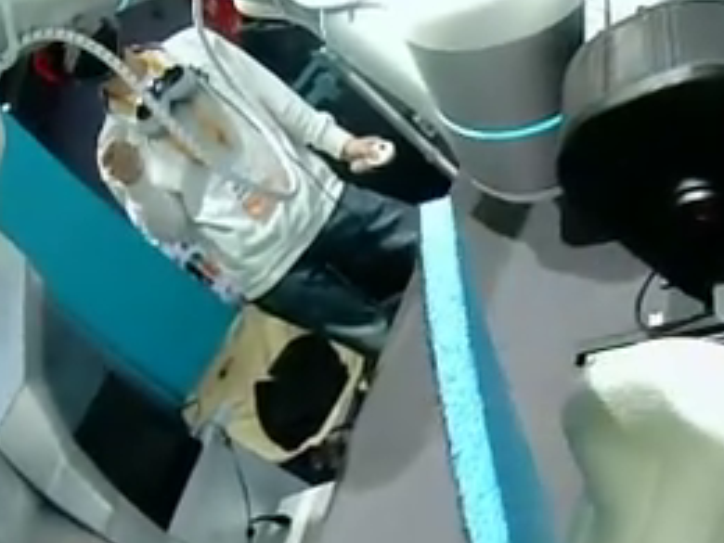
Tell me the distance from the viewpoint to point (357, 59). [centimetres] 43.3
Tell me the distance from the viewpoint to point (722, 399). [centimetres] 9.0
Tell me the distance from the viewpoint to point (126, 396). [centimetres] 100.4
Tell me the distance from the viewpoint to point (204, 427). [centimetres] 115.1
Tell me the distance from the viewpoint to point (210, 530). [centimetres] 102.1
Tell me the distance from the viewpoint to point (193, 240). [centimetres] 139.9
